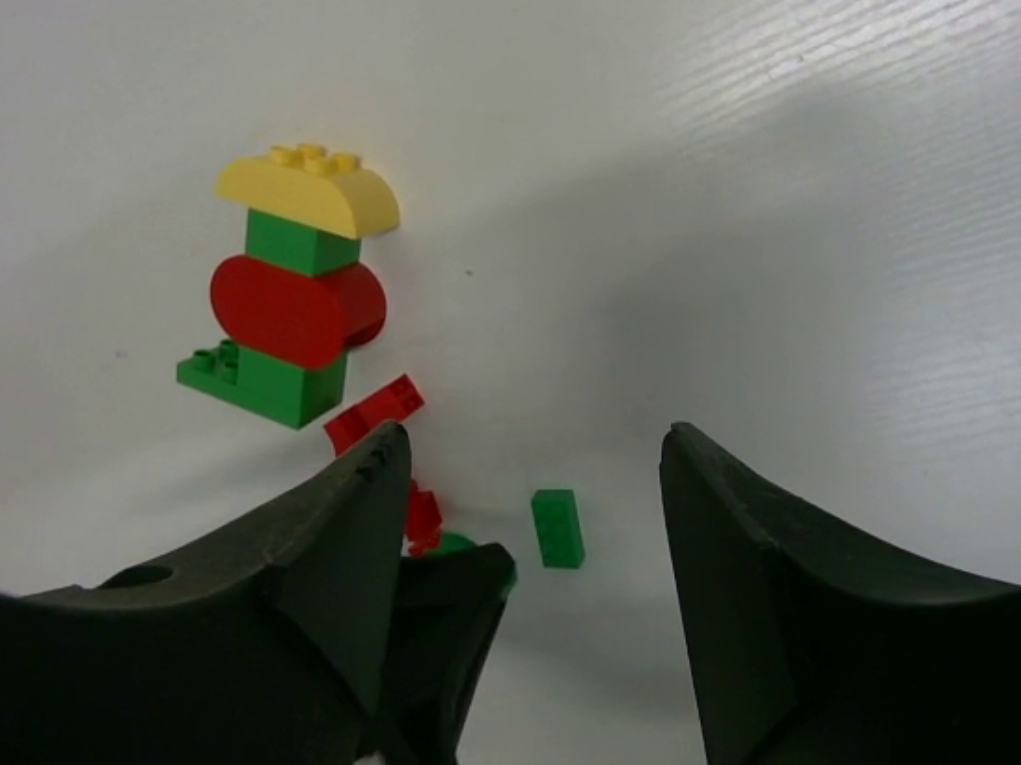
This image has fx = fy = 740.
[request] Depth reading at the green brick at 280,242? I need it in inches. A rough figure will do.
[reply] 11 inches
